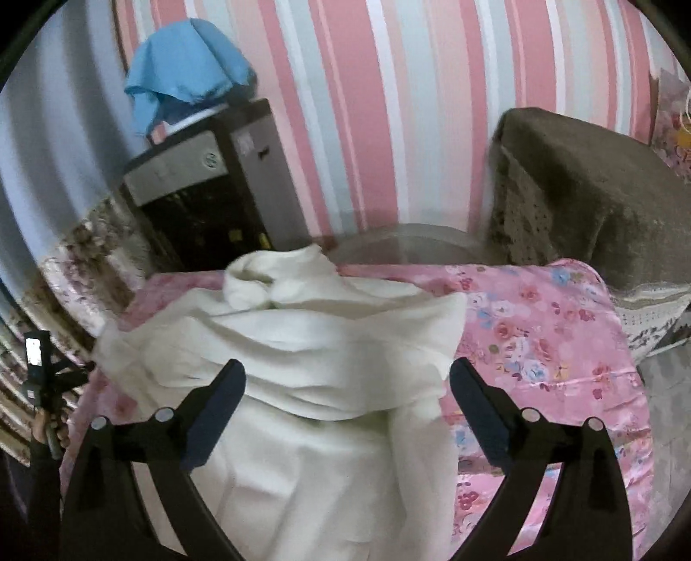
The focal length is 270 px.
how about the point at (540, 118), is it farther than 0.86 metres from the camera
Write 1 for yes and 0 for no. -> 0
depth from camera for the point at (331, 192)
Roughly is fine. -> 83 centimetres.
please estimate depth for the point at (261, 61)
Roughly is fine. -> 52 centimetres.
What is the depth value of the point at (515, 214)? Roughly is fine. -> 60 centimetres.
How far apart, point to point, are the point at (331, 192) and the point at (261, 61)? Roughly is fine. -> 49 centimetres.
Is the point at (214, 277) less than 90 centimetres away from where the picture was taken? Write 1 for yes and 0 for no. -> 1
